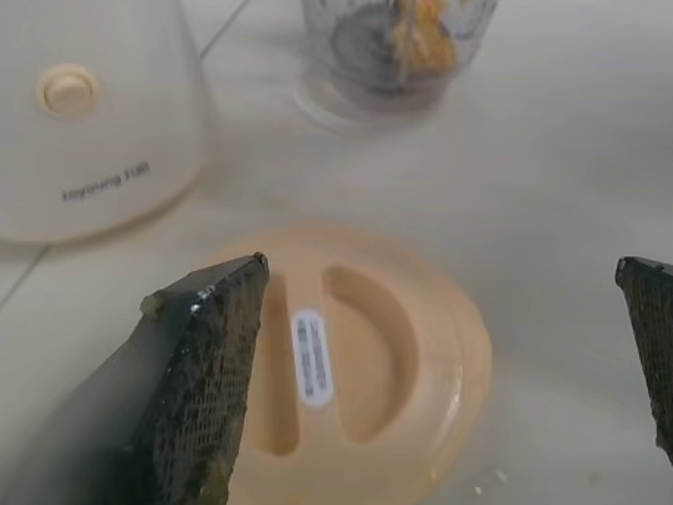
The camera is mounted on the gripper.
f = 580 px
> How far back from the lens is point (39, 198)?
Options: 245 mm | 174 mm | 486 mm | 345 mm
245 mm
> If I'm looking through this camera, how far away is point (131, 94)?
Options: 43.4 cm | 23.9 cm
23.9 cm
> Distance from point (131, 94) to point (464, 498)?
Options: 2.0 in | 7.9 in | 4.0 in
7.9 in
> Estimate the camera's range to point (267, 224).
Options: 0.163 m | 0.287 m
0.287 m
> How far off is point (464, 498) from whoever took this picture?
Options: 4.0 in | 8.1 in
8.1 in
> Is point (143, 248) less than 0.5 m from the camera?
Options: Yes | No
Yes
